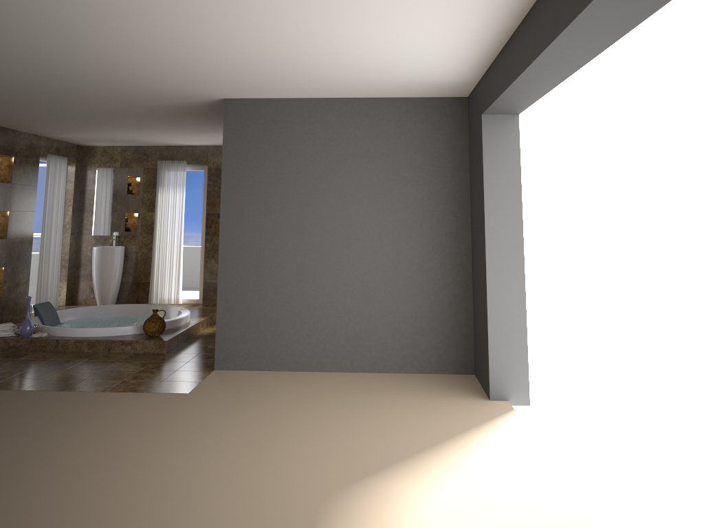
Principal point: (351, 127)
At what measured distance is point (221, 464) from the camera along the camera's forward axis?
333cm

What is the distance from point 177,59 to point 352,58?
127 cm

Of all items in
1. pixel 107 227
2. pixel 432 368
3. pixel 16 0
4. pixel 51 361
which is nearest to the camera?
pixel 16 0

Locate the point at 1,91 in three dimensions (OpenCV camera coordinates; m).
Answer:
(-3.21, -0.33, 5.44)

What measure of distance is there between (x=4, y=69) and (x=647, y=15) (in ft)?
14.7

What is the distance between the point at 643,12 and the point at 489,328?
297 centimetres

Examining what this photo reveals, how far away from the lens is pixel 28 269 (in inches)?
322

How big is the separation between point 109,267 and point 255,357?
4546 mm

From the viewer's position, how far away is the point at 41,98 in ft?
19.0

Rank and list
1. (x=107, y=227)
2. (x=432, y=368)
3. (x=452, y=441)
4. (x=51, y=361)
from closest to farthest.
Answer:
1. (x=452, y=441)
2. (x=432, y=368)
3. (x=51, y=361)
4. (x=107, y=227)

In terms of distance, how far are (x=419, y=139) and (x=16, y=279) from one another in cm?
591

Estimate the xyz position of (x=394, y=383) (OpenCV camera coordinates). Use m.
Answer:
(0.35, 2.14, 4.97)

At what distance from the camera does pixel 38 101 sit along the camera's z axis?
19.4ft

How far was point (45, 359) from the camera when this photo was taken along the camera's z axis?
5.74 metres

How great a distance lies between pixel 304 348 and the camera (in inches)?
211

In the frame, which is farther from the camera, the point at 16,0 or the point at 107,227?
the point at 107,227

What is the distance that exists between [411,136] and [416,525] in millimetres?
3386

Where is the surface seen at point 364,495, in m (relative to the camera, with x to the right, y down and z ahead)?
(0.06, 1.84, 2.97)

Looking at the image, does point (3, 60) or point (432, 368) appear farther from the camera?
point (432, 368)

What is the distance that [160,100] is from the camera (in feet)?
19.2

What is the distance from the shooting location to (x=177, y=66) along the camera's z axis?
14.8ft

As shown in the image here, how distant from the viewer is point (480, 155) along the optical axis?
4.92m

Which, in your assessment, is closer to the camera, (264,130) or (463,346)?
(463,346)
